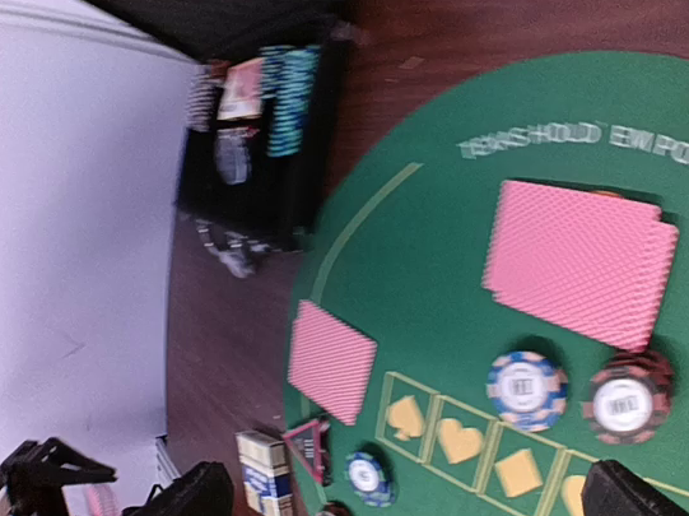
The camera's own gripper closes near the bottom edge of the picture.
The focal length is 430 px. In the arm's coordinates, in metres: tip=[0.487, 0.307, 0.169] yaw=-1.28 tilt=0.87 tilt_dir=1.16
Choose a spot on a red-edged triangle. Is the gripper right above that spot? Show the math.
Red-edged triangle: pixel (306, 440)
Spot straight below the gripper: (590, 395)
Error right in the image ≈ -0.244 m
Error up in the image ≈ -0.070 m
Image right, in the arm's axes = (cos(yaw), sin(yaw)) = (cos(-1.28), sin(-1.28)) = (0.287, -0.958)
Image up, in the arm's axes = (-sin(yaw), cos(yaw)) = (0.958, 0.287)
Move = error right × image right + error up × image up = -0.244 × (0.287, -0.958) + (-0.070) × (0.958, 0.287) = (-0.137, 0.214) m
Goal = tip + move = (0.487, 0.307) + (-0.137, 0.214) = (0.350, 0.521) m
Distance to move = √((-0.137)² + 0.214²) = 0.254 m
Lined up (within 0.02 m)? 0.254 ≥ 0.02, so no
